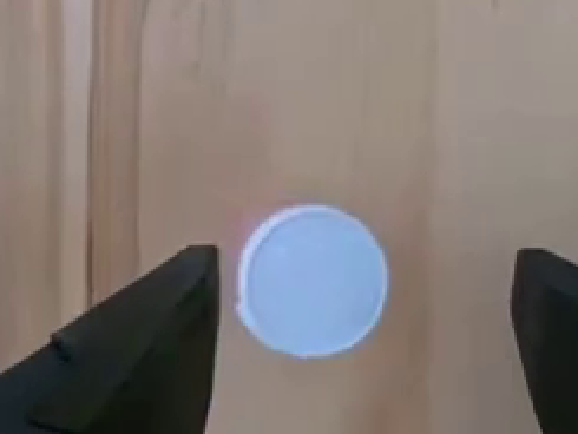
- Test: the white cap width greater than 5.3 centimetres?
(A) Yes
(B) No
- B
